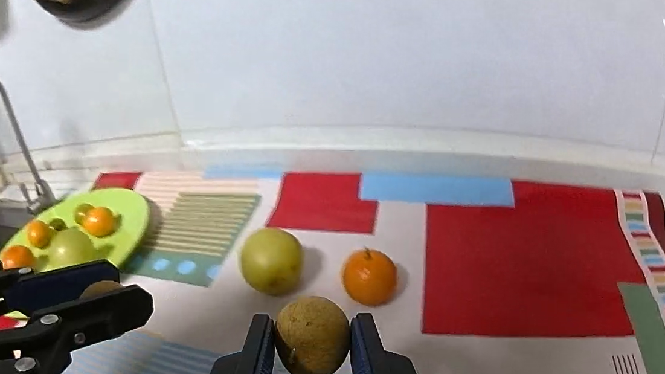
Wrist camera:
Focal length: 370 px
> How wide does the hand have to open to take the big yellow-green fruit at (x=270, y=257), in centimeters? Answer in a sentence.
The big yellow-green fruit at (x=270, y=257) is approximately 4.6 centimeters in width.
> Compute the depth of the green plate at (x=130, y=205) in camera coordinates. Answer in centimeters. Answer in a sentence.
The depth of the green plate at (x=130, y=205) is 39.9 centimeters.
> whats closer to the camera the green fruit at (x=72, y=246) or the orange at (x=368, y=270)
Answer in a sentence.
Between the green fruit at (x=72, y=246) and the orange at (x=368, y=270), the one that comes first in depth is the orange.
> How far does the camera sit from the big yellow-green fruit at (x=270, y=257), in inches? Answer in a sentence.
The distance from the camera to the big yellow-green fruit at (x=270, y=257) is 10.4 inches.
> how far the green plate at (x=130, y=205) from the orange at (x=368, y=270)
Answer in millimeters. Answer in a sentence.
As the crow flies, the green plate at (x=130, y=205) to the orange at (x=368, y=270) is 295 millimeters.
